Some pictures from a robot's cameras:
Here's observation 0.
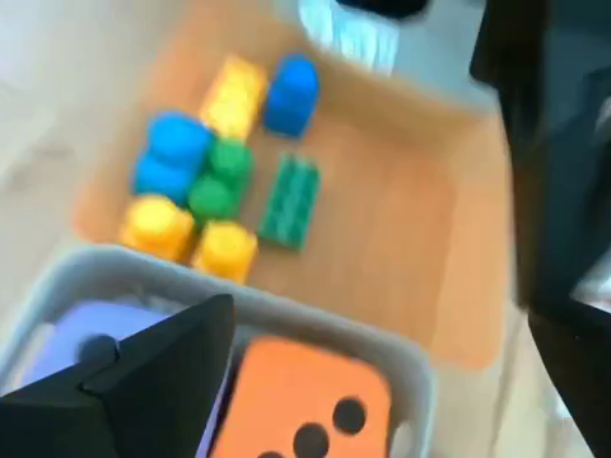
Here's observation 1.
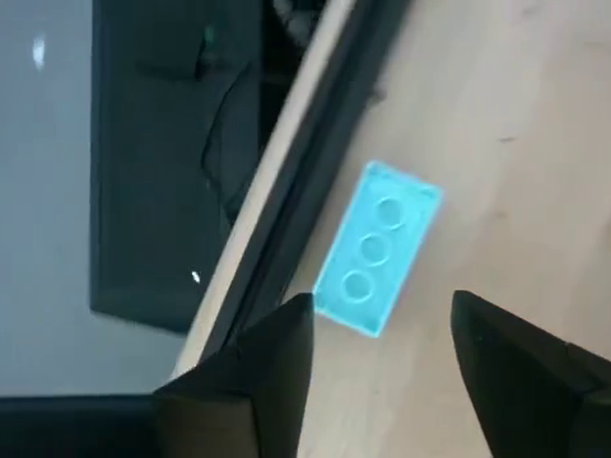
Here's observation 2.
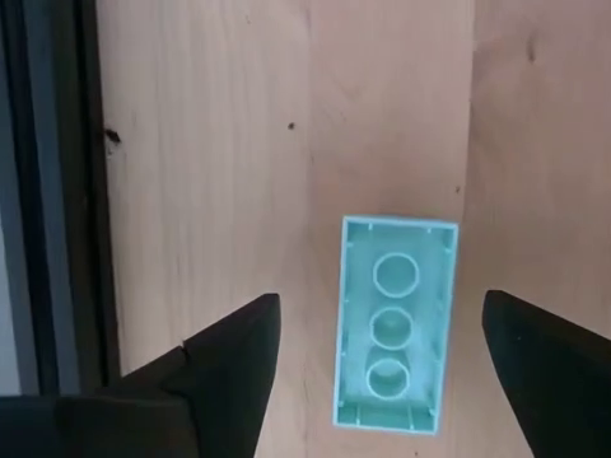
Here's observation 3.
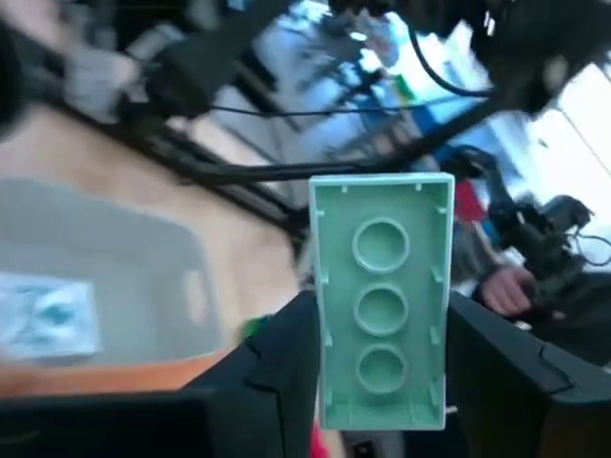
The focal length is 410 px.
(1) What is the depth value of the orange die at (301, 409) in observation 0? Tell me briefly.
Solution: I'd say 7.0 in.
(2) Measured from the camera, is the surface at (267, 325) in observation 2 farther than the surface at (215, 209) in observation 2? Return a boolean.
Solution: false
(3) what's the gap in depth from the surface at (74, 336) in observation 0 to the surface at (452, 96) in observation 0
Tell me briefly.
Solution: Close to 7.5 in.
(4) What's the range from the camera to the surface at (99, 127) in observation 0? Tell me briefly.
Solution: It's roughly 11.7 in from the lens.
